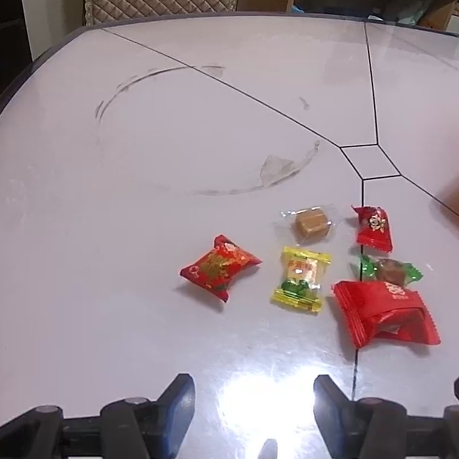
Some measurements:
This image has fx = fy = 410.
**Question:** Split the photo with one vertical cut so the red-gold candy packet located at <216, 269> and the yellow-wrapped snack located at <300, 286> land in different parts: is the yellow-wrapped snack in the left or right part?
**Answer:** right

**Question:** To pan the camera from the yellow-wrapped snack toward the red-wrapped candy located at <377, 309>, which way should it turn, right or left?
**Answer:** right

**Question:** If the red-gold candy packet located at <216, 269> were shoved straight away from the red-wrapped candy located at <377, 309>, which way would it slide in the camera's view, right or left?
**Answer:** left

